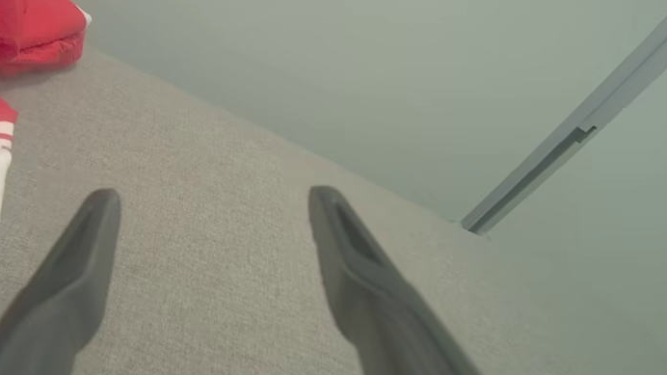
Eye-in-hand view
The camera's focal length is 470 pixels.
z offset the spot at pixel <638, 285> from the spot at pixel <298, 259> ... 30 inches
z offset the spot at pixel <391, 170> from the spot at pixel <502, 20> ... 5 inches
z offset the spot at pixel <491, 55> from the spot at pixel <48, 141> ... 19 inches
